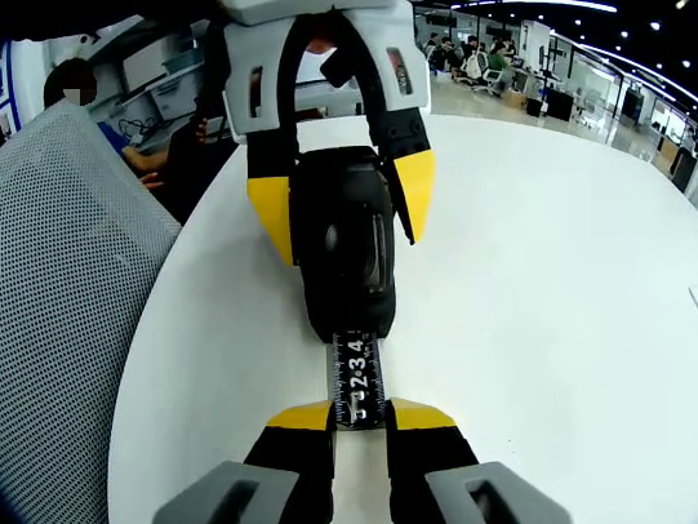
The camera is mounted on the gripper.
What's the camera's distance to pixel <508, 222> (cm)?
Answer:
about 21.2 cm
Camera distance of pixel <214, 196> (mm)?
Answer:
about 282 mm
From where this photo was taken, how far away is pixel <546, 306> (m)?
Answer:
about 0.150 m
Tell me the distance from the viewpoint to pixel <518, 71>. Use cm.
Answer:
about 284.9 cm
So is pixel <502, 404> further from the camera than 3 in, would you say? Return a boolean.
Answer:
true
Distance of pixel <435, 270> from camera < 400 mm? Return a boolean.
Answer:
true
